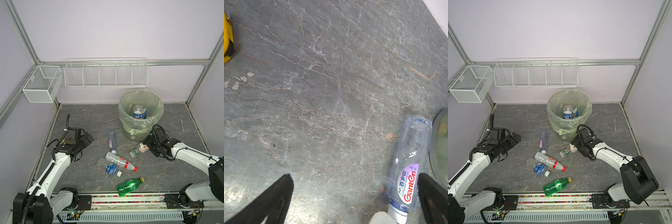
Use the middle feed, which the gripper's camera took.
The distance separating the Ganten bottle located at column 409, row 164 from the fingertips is 7 inches.
